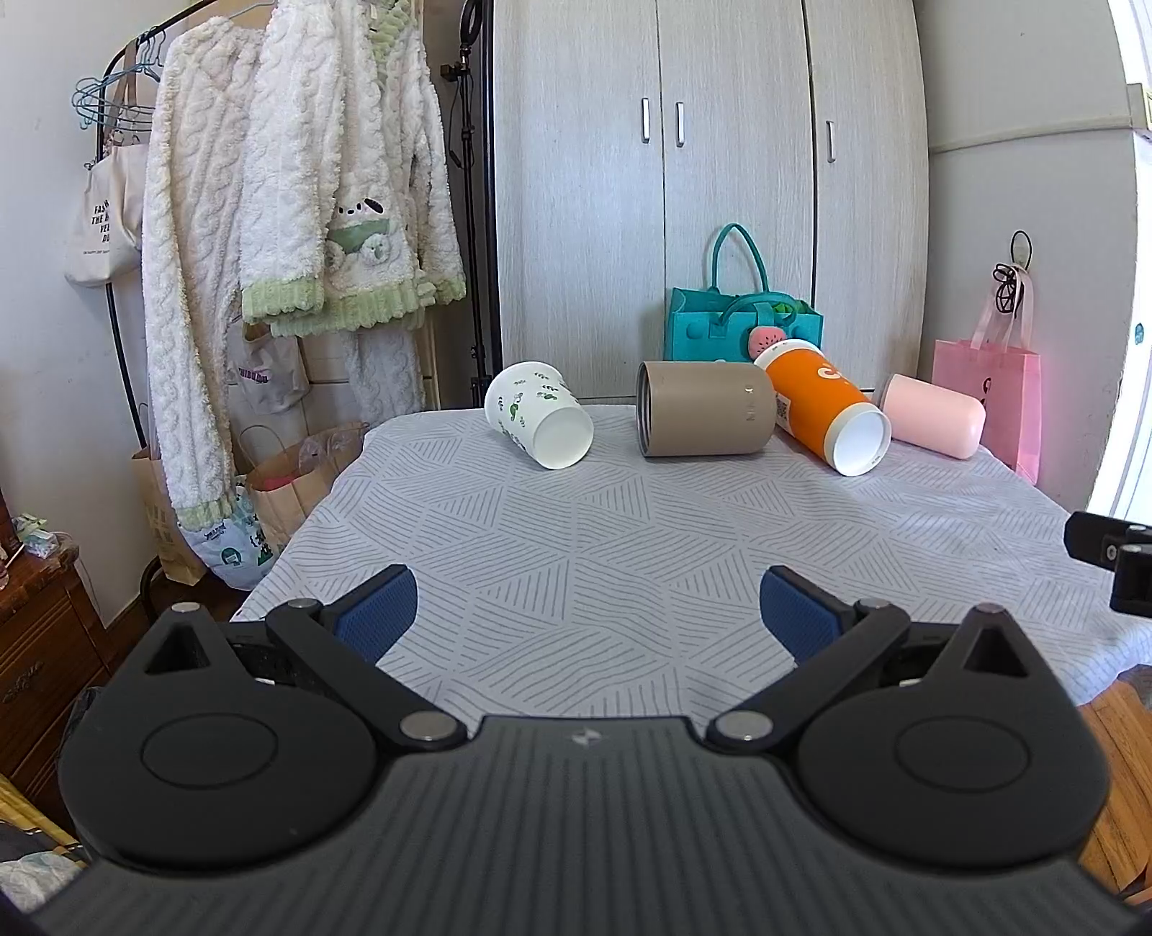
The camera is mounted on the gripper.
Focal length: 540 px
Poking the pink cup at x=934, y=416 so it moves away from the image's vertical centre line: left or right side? left
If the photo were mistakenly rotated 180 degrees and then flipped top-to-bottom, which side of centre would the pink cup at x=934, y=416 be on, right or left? left
